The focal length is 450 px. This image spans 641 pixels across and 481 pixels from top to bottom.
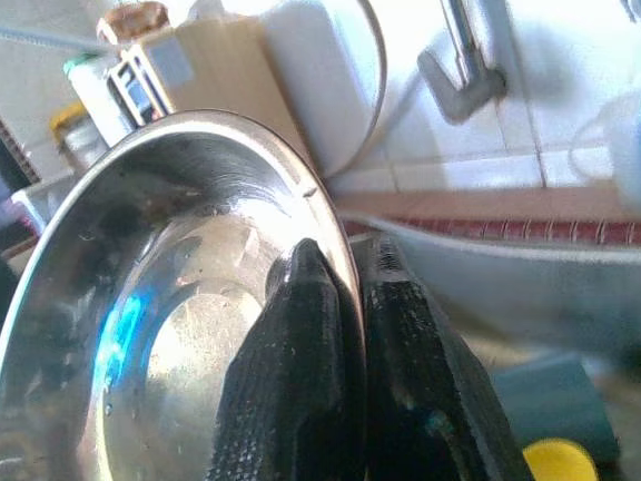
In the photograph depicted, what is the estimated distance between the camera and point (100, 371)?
18.2cm

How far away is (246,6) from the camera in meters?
0.622

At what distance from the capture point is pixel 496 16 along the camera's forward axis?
390 mm

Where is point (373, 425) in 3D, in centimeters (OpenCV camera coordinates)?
(0.8, 2.7, 6.4)

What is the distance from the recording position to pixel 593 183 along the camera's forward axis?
1.320 ft

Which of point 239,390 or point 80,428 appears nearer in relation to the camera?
point 239,390

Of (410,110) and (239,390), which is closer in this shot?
(239,390)

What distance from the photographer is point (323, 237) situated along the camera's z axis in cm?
8.7

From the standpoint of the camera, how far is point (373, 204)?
0.586 meters

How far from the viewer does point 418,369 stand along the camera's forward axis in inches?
2.43

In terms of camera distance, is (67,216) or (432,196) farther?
(432,196)

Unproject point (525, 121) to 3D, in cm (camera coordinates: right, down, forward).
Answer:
(19.3, -11.1, 42.2)

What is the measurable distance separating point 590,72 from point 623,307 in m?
0.187

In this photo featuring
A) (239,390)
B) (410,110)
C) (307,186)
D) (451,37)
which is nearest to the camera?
(239,390)

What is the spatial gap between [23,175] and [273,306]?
1.165 m

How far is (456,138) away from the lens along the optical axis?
486mm

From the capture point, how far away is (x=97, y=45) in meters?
0.589

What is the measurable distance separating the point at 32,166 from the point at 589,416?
1.130 m

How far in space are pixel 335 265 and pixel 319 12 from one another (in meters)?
0.525

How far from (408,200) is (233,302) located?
42.6 centimetres

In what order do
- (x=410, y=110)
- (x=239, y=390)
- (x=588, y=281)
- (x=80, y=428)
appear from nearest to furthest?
1. (x=239, y=390)
2. (x=80, y=428)
3. (x=588, y=281)
4. (x=410, y=110)

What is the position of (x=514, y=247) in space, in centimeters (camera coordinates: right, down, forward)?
(16.5, 0.6, 38.3)

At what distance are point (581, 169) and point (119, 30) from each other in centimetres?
63.3
